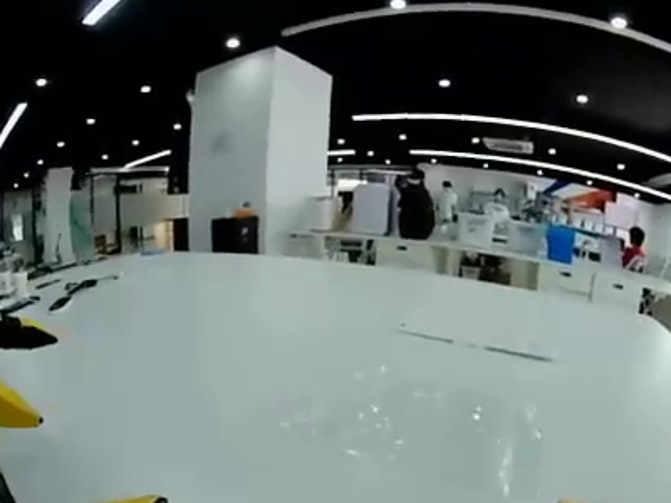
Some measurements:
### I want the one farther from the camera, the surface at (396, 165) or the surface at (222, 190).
The surface at (396, 165).

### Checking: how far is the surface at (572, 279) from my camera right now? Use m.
1.99 m.

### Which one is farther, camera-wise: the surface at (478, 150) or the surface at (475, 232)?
The surface at (478, 150).

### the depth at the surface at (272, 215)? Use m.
2.81 m.

